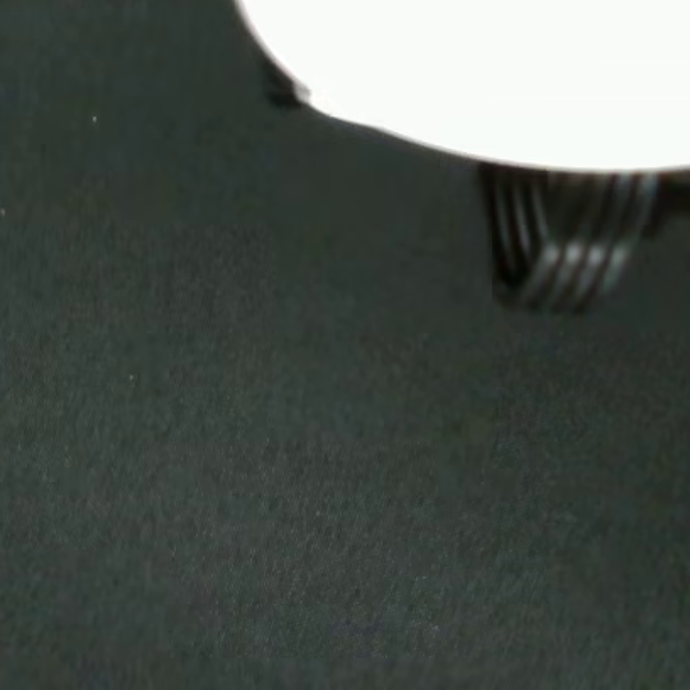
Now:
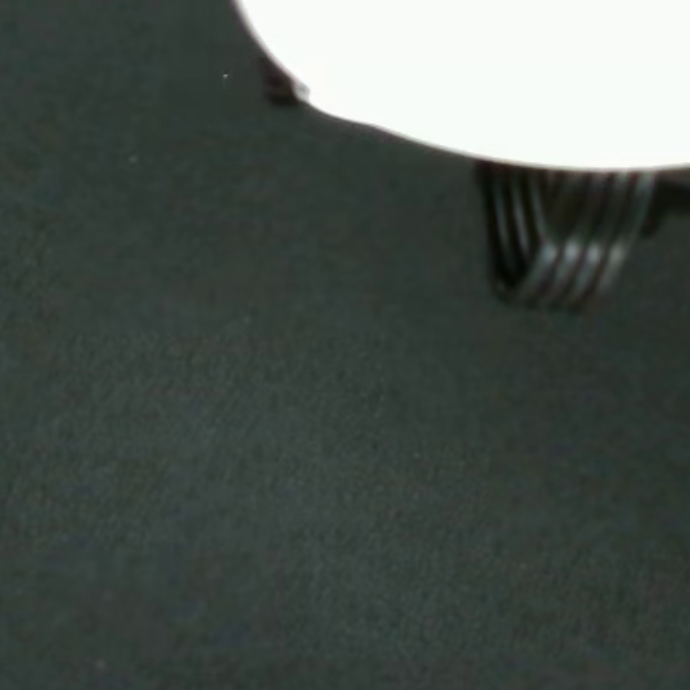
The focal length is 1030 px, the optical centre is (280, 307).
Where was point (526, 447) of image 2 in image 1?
[432, 501]
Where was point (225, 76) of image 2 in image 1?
[94, 122]
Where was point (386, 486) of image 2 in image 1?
[287, 548]
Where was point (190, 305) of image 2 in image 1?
[70, 364]
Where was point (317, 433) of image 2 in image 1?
[211, 495]
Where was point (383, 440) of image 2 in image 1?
[281, 499]
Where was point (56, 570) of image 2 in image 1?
out of view
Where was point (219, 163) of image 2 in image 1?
[92, 213]
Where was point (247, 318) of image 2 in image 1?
[131, 376]
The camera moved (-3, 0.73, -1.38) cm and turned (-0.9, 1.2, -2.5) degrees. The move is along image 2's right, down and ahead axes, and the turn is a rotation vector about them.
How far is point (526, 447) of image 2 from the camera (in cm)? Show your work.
Same point in image 1: (432, 501)
Lens distortion: small
Without the rotation = (432, 501) rotated by (0.9, -1.2, 2.5) degrees = (401, 490)
Disparity in x = 401 − 526 = -125 px
Pixels from centre = 401 − 280 = 121 px
Depth = (focal length × move right − pixels from centre × move ahead) / disparity = (1030 × (-3) − 121 × (-1.38)) / (-125) = (-3090 − (-166.98)) / (-125) = -2923.02 / (-125) = 23.4 cm
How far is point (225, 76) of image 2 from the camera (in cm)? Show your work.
Same point in image 1: (94, 122)
Lens distortion: small
Without the rotation = (94, 122) rotated by (0.9, -1.2, 2.5) degrees = (80, 96)
Disparity in x = 80 − 225 = -145 px
Pixels from centre = 80 − 280 = -200 px
Depth = (focal length × move right − pixels from centre × move ahead) / disparity = (1030 × (-3) − (-200) × (-1.38)) / (-145) = (-3090 − 276) / (-145) = -3366 / (-145) = 23.2 cm
